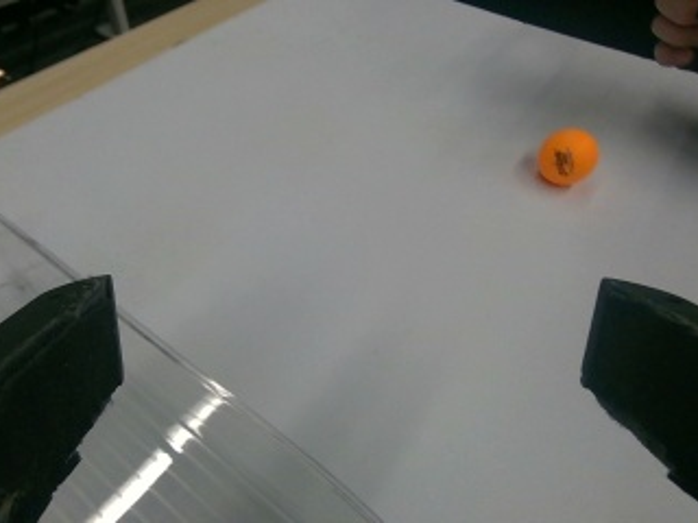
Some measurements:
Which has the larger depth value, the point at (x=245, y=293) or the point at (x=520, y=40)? The point at (x=520, y=40) is more distant.
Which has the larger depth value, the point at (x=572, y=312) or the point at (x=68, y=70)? The point at (x=68, y=70) is more distant.
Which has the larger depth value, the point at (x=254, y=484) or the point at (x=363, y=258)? The point at (x=363, y=258) is more distant.
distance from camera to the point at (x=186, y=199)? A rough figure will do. Roughly 33 centimeters from the viewpoint.
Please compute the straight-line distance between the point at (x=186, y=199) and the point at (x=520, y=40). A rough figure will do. roughly 40 centimeters
